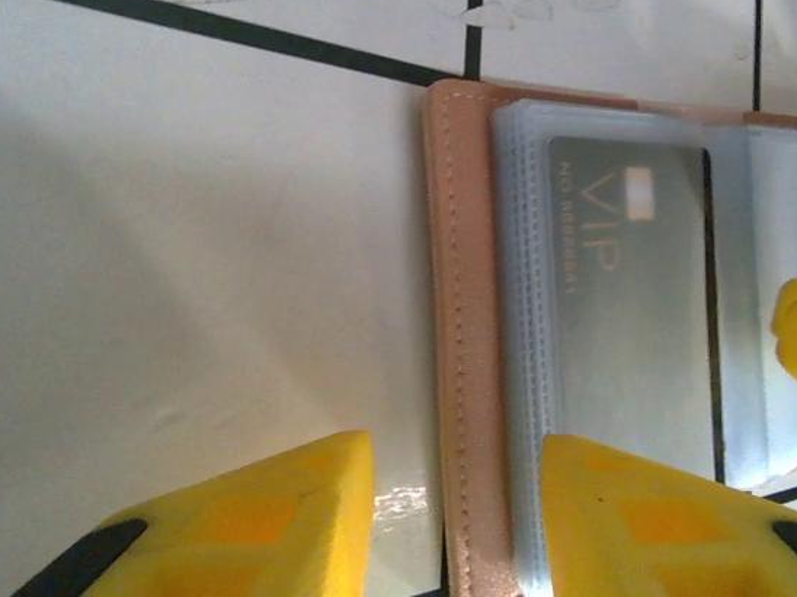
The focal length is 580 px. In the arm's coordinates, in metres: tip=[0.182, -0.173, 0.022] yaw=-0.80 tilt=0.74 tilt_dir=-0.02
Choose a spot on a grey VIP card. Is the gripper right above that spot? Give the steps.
Grey VIP card: at (626, 198)
Going straight down, the gripper lands at: (409, 437)
Error right in the picture ~ 0.047 m
Error up in the picture ~ 0.047 m
Picture right, in the arm's axes = (cos(yaw), sin(yaw)) = (cos(-0.80), sin(-0.80)) = (0.697, -0.717)
Picture up, in the arm's axes = (-sin(yaw), cos(yaw)) = (0.717, 0.697)
Move = error right * picture right + error up * picture up = 0.047 * (0.697, -0.717) + 0.047 * (0.717, 0.697) = (0.066, -0.001) m
Target = tip + move = (0.182, -0.173) + (0.066, -0.001) = (0.248, -0.174) m
Length of the move = sqrt(0.066**2 + (-0.001)**2) = 0.066 m
Lined up (within 0.02 m)? 0.066 >= 0.02, so no
